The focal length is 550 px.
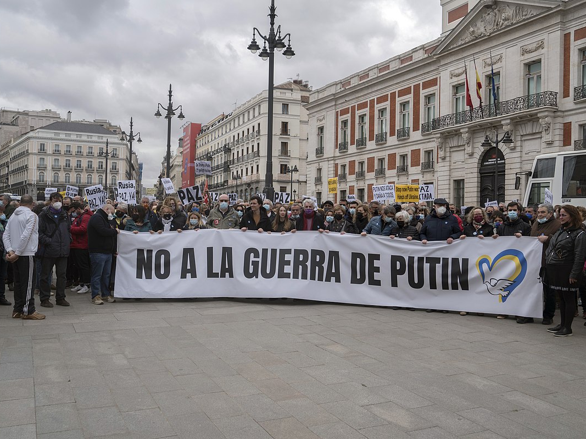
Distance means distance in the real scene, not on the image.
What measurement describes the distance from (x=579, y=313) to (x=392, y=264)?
3679 millimetres

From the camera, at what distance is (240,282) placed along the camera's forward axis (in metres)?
9.99

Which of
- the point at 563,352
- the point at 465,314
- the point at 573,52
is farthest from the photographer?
the point at 573,52

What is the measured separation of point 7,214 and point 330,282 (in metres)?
7.76

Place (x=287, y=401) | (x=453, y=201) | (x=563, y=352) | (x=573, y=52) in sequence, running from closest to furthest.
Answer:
(x=287, y=401), (x=563, y=352), (x=573, y=52), (x=453, y=201)

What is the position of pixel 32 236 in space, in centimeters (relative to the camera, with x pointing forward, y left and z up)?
(837, 391, -26)

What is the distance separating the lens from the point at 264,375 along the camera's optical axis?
5538 millimetres

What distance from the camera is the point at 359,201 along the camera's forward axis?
1213cm

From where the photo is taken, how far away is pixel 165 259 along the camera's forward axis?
10089 mm

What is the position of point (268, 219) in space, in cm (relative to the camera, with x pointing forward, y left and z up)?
(1069, 48, -1)

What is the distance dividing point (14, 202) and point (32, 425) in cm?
974

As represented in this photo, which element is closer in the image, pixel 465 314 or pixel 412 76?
pixel 465 314

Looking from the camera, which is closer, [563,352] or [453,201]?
[563,352]

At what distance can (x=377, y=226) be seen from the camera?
10345 mm

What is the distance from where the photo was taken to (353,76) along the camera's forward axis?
47.2 metres

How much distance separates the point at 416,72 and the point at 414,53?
4.72ft

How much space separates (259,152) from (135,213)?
225ft

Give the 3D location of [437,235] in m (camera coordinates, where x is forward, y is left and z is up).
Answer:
(9.75, -2.57, -0.29)

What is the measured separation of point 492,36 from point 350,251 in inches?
1096

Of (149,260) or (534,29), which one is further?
(534,29)

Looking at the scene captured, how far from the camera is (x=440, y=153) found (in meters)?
36.7

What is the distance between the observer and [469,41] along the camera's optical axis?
34.3 meters

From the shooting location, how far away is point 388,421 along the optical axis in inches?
173
